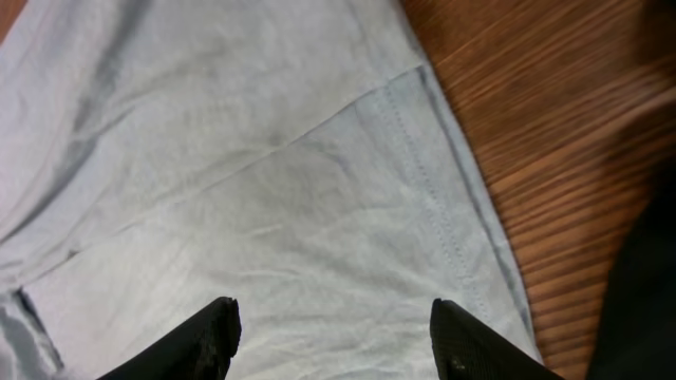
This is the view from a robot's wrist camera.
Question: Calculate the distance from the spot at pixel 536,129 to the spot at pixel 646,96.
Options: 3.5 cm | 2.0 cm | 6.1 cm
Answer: 3.5 cm

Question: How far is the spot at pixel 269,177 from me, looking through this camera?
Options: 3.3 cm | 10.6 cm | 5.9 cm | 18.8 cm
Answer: 18.8 cm

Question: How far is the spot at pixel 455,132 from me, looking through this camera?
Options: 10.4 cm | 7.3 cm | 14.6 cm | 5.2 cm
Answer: 14.6 cm

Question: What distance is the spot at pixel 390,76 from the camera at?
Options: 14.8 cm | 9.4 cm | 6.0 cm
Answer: 14.8 cm

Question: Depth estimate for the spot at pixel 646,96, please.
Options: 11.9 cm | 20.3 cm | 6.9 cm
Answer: 11.9 cm

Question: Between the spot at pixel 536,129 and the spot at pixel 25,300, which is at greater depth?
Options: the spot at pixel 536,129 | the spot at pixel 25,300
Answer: the spot at pixel 25,300

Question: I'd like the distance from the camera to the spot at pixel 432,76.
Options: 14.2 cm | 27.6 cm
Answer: 14.2 cm

